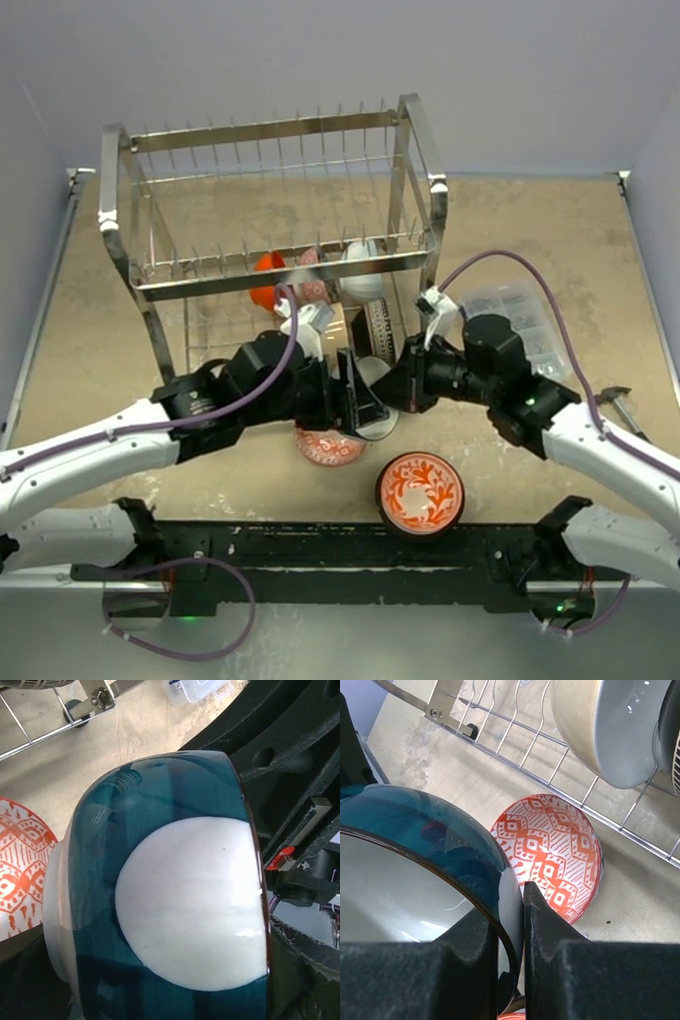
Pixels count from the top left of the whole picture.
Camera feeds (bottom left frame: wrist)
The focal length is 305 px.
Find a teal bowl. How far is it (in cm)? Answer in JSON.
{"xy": [189, 914], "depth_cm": 7.3}
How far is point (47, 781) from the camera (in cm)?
26.9
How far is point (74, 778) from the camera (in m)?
0.286
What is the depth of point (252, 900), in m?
0.074
